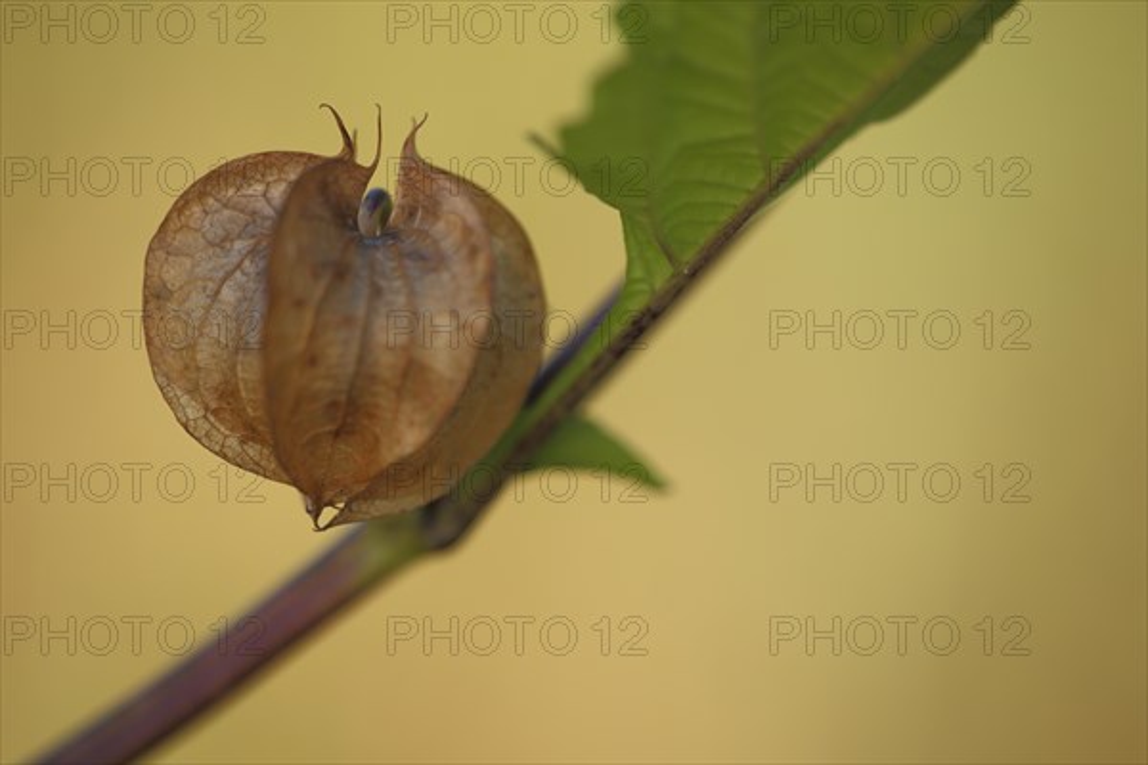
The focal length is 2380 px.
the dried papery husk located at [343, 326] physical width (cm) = 3
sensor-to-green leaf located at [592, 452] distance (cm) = 18
